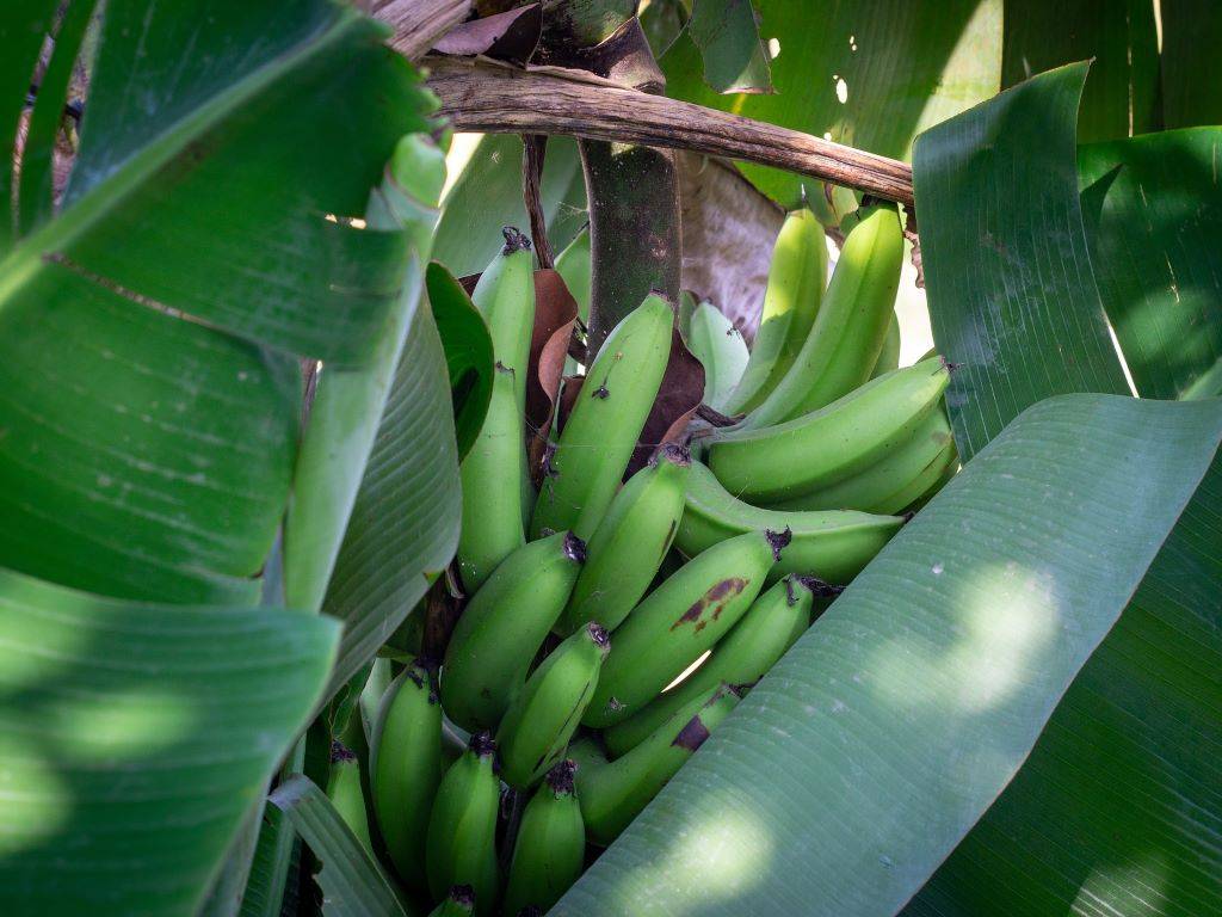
what is distance of the brown woody stem to the camera
Use a full sentence.
Looking through the camera, the brown woody stem is about 76.0 centimetres away.
what depth is the curved banana at pixel column 606, row 423 at
Use a full sentence.
In this image, the depth of the curved banana at pixel column 606, row 423 is roughly 75.8 centimetres.
Give me the depth of pixel column 375, row 78. Use a full sentence.
Looking through the camera, pixel column 375, row 78 is about 46.5 centimetres away.
What depth does the camera see pixel column 997, row 117 at? Use a full sentence.
In camera coordinates, pixel column 997, row 117 has a depth of 80.2 centimetres.
Distance of the curved banana at pixel column 606, row 423 relative to the brown woody stem at pixel column 647, row 123? Use a full sentence.
Taking depth into account, the brown woody stem at pixel column 647, row 123 and the curved banana at pixel column 606, row 423 are 17.7 centimetres apart.
Along the viewing direction, how far away is pixel column 1221, row 288? Use a full sentence.
By my estimate, pixel column 1221, row 288 is 79.1 centimetres from the camera.
What's the range from the camera to pixel column 439, row 486? Use a full sentence.
The z-distance from the camera to pixel column 439, row 486 is 57.4 centimetres.
